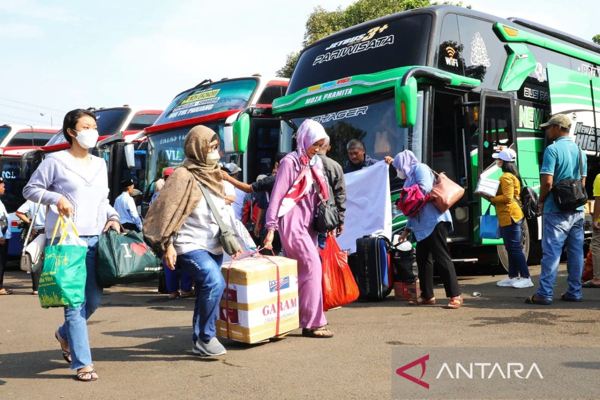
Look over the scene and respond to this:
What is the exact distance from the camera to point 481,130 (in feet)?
27.6

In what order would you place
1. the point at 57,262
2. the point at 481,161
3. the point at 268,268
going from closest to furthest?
the point at 57,262, the point at 268,268, the point at 481,161

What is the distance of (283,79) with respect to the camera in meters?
12.1

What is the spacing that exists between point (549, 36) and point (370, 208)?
545cm

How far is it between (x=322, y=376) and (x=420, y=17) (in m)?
6.09

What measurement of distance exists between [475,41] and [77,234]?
678cm

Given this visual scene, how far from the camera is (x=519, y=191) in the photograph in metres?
8.27

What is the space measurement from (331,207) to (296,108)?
13.0 feet

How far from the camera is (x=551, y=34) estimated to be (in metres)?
11.3

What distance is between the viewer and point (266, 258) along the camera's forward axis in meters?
5.50

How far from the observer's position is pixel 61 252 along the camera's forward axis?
169 inches

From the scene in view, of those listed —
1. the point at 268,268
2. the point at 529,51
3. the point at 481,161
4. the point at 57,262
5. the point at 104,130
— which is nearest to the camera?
the point at 57,262

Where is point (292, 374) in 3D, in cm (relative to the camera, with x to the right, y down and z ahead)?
(-5, 118, 441)

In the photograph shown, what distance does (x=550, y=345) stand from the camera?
16.4ft

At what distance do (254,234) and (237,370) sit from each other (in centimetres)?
425

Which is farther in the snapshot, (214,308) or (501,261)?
(501,261)

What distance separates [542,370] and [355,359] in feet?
4.19

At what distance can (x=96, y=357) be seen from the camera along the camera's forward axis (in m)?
5.17

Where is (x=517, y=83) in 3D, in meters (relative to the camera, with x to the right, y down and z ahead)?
(3.28, -1.76, 9.80)

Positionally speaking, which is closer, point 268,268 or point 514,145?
point 268,268

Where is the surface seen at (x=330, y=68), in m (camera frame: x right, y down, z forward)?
(0.46, -1.95, 9.63)

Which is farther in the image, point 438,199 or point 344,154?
point 344,154

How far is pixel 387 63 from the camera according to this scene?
29.2 ft
